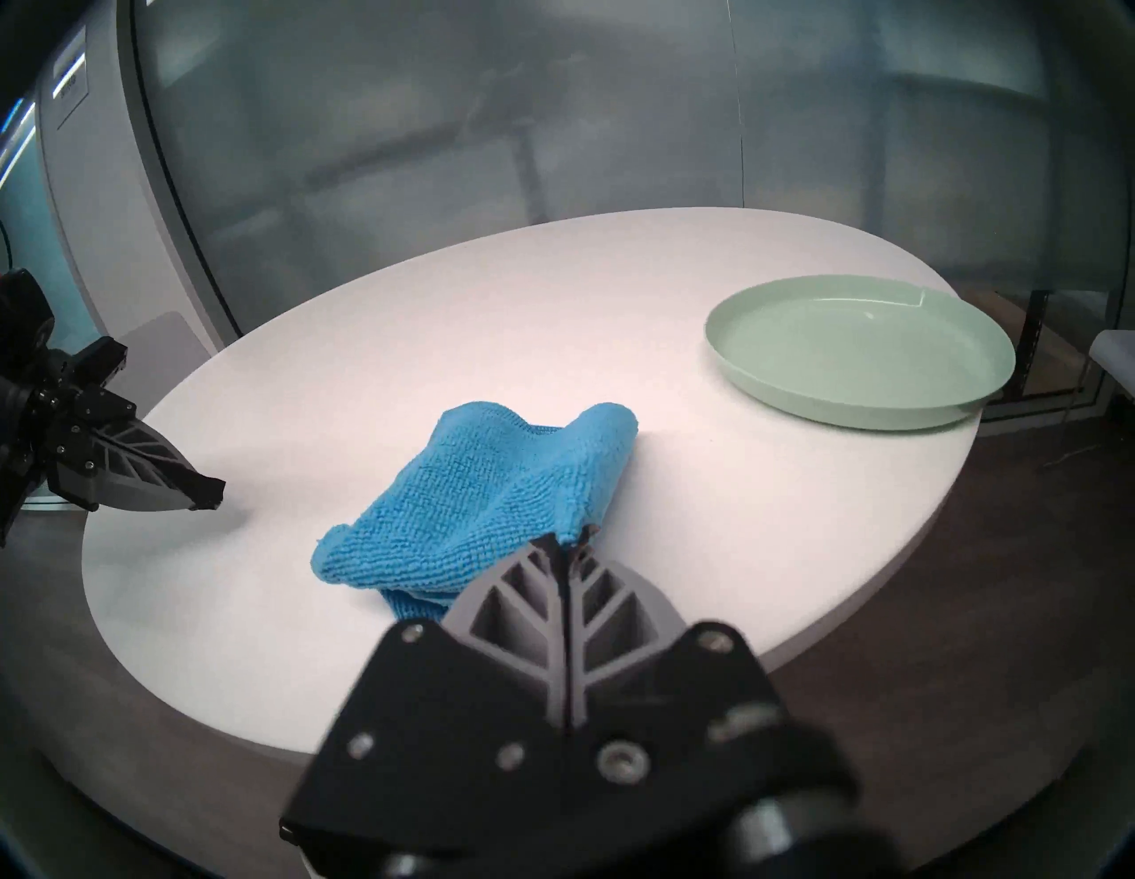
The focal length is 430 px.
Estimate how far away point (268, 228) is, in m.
0.97
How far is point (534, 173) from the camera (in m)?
0.88
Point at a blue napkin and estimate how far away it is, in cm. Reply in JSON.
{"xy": [463, 508], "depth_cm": 15.3}
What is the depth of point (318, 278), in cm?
105.5
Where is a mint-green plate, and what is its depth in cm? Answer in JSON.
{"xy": [833, 349], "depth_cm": 26.5}
